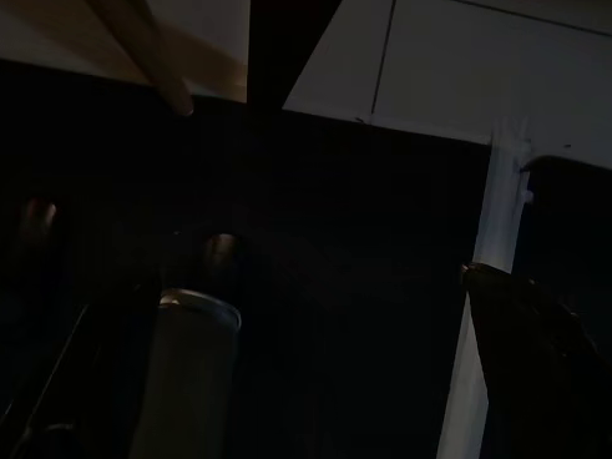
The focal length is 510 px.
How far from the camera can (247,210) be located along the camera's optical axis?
2.169 ft

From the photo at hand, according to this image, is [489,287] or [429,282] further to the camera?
[429,282]

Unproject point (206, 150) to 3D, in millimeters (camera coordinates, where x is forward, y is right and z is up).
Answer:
(646, -130, 104)

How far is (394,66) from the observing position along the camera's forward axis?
672 millimetres

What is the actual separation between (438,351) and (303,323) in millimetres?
193

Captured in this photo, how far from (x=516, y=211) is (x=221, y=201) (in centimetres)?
40.4

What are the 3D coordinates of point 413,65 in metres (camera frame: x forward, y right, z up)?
(0.676, 0.143, 0.220)

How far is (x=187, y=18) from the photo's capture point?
0.628 m

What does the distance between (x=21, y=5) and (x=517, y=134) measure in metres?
0.673

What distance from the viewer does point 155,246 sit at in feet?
2.125

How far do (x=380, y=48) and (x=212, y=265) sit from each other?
0.363m

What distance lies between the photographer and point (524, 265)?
2.366 feet

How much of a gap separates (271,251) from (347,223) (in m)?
0.108

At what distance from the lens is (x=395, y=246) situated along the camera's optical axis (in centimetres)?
69.4

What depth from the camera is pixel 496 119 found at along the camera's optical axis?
0.695 meters

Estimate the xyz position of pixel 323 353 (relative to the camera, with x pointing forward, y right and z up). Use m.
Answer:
(0.698, 0.023, -0.169)

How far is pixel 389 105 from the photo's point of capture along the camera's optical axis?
0.675 metres

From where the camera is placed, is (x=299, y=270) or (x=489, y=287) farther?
(x=299, y=270)

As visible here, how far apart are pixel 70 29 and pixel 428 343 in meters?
0.632

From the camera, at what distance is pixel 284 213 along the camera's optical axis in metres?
0.668
